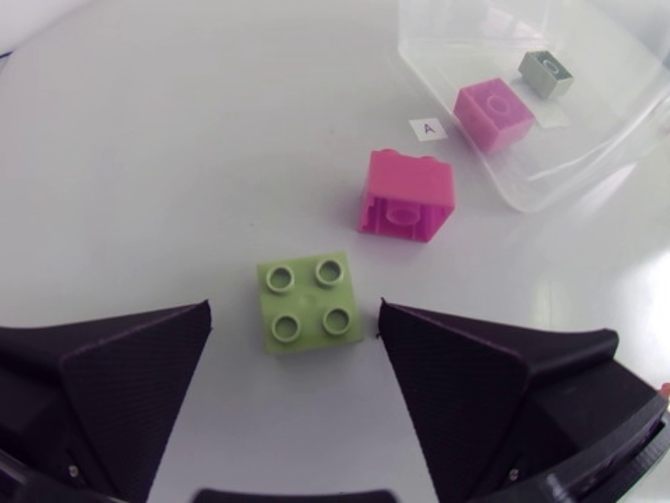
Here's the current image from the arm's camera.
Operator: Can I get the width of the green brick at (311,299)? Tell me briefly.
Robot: 2.9 cm wide.
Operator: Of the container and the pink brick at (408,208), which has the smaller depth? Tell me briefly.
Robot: the pink brick
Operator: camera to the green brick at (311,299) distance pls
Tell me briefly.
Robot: About 9.9 cm from the camera.
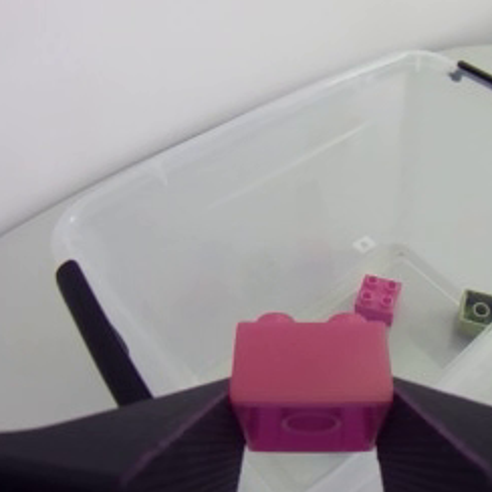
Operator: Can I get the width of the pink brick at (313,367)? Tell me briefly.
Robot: 3.3 cm wide.
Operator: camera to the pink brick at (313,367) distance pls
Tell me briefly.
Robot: About 9.2 cm from the camera.
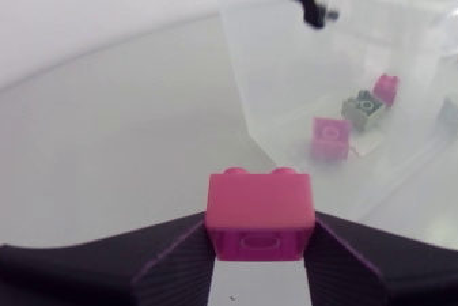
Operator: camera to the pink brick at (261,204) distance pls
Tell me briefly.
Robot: About 9.1 cm from the camera.
